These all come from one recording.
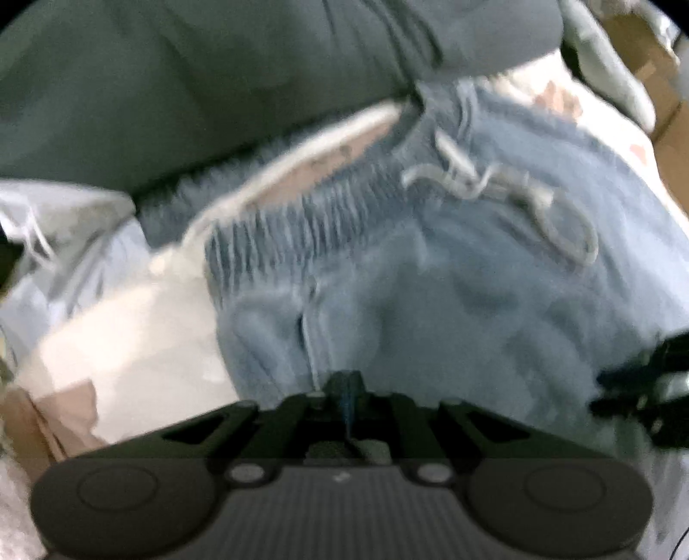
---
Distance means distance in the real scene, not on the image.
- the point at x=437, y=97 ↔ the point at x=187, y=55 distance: 238 mm
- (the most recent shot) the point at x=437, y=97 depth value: 264 mm
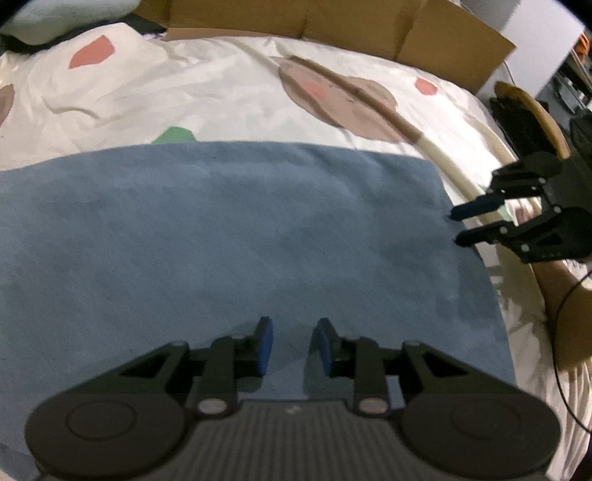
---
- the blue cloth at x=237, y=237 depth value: 167 mm
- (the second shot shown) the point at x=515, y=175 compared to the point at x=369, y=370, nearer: the point at x=369, y=370
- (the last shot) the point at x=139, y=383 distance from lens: 63 mm
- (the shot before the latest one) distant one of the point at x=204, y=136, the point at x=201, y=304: the point at x=204, y=136
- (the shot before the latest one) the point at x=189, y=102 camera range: 186 mm
